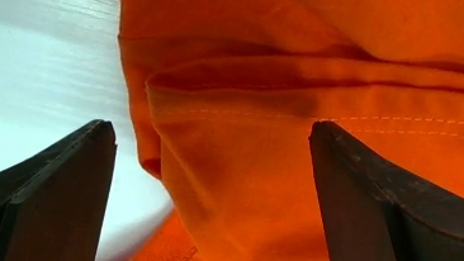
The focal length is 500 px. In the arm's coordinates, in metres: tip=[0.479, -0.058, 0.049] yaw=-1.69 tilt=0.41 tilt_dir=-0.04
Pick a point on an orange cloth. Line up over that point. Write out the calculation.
Orange cloth: at (290, 1)
Spot straight below the gripper: (213, 110)
Error right in the picture ≈ 0.023 m
Error up in the picture ≈ 0.033 m
Picture right, in the arm's axes = (cos(yaw), sin(yaw)) = (cos(-1.69), sin(-1.69)) = (-0.119, -0.993)
Picture up, in the arm's axes = (-sin(yaw), cos(yaw)) = (0.993, -0.119)
Move = error right × picture right + error up × picture up = 0.023 × (-0.119, -0.993) + 0.033 × (0.993, -0.119) = (0.030, -0.027) m
New position = tip + move = (0.479, -0.058) + (0.030, -0.027) = (0.509, -0.085) m
Distance to move = √(0.030² + (-0.027)²) = 0.040 m
Lined up already (within 0.02 m)? 0.040 ≥ 0.02, so no
